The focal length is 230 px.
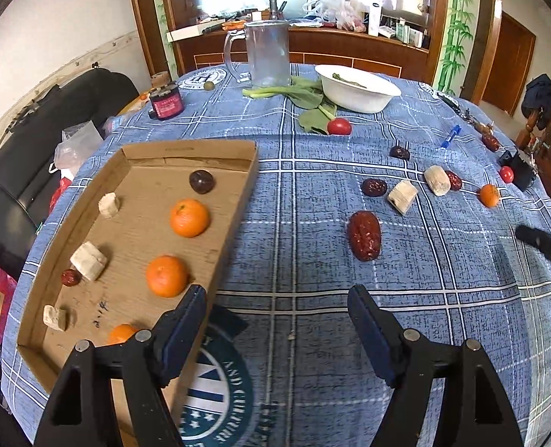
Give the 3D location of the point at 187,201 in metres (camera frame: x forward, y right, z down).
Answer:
(0.195, -0.078, -0.020)

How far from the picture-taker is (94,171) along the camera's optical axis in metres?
0.283

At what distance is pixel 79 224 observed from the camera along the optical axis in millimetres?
207

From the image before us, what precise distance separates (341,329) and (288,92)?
37.4 centimetres

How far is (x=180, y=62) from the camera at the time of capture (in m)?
0.975

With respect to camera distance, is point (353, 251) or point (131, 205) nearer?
point (353, 251)

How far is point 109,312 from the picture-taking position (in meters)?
0.160

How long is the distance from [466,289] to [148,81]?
1.722 m

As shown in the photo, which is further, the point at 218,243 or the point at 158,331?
the point at 218,243

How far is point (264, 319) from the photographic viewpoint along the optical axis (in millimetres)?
163

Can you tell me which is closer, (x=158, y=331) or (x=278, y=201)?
(x=158, y=331)

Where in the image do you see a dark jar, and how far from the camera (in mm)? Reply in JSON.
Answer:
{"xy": [166, 102], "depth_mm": 344}

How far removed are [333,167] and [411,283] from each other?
155 millimetres

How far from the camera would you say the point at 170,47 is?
1016 mm

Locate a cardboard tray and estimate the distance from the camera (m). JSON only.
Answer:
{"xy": [180, 151], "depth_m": 0.253}

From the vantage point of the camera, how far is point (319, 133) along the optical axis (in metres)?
0.282

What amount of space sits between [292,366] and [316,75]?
0.531 metres

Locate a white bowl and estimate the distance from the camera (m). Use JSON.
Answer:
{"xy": [358, 88], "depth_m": 0.279}

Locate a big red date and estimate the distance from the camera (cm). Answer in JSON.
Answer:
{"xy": [364, 236], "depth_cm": 18.2}

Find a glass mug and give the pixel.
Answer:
(266,52)

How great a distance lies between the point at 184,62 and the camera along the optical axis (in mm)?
966

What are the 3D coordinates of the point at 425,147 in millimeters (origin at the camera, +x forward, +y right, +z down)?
(267, 212, -109)
